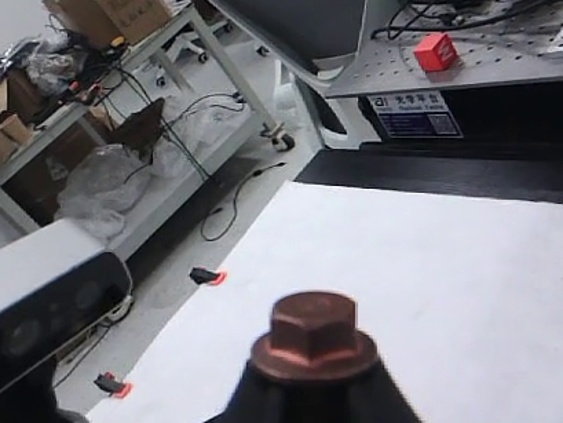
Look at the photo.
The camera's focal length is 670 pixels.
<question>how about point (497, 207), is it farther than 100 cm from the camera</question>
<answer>No</answer>
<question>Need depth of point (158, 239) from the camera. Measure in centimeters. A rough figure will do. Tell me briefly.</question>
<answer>The range from the camera to point (158, 239) is 236 cm.</answer>
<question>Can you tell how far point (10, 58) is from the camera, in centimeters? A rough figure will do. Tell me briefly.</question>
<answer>Point (10, 58) lies at roughly 212 cm from the camera.</answer>
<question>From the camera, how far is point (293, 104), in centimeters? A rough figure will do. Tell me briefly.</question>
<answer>The distance between the lens and point (293, 104) is 145 cm.</answer>
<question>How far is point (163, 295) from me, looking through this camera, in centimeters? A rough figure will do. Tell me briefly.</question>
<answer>Point (163, 295) has a depth from the camera of 206 cm.</answer>
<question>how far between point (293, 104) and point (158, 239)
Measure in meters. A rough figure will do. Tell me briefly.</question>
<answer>Going straight from point (293, 104) to point (158, 239) covers 1.07 m.</answer>
